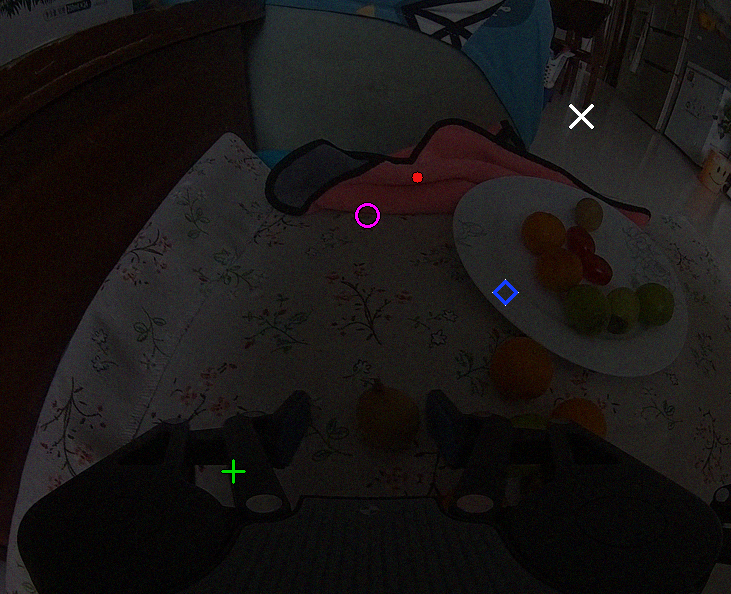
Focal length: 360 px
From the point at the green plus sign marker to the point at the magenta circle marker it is nine inches.
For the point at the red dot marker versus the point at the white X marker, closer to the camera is the point at the red dot marker.
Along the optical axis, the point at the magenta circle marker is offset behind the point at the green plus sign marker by eight inches.
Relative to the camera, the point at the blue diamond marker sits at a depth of eight inches.
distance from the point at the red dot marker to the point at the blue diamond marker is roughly five inches
